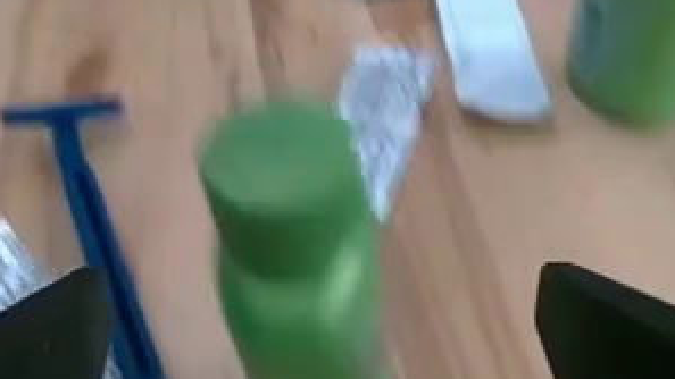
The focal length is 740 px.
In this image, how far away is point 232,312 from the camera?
107 millimetres

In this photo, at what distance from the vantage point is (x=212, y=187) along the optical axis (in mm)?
95

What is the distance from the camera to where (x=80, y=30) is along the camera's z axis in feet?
0.96

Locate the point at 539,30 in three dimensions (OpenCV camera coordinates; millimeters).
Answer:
(71, -56, 267)

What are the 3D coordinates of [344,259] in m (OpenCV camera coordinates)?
(0.001, 0.010, 0.103)

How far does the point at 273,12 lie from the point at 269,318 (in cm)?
20.6

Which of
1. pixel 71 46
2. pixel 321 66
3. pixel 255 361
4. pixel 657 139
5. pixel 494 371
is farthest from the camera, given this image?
pixel 71 46

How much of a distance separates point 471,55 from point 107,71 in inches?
5.31

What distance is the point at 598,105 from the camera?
0.23 m

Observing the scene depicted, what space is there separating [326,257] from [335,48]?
182mm

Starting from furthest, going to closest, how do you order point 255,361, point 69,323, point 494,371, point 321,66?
point 321,66
point 494,371
point 255,361
point 69,323

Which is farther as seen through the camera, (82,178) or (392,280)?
(82,178)

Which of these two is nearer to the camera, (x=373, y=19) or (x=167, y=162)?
(x=167, y=162)

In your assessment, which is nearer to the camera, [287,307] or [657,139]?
[287,307]

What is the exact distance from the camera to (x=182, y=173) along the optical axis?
0.24 meters

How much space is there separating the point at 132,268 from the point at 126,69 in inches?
3.78

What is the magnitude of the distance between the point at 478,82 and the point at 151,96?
11.5cm

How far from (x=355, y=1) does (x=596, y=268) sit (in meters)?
0.14

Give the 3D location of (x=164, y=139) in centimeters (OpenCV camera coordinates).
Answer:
(-5.9, -1.7, 24.7)

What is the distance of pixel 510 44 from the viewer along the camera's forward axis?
0.26 meters

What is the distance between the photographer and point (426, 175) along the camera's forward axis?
0.745 feet

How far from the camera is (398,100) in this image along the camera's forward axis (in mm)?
246

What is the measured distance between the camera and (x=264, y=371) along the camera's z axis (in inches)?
4.44
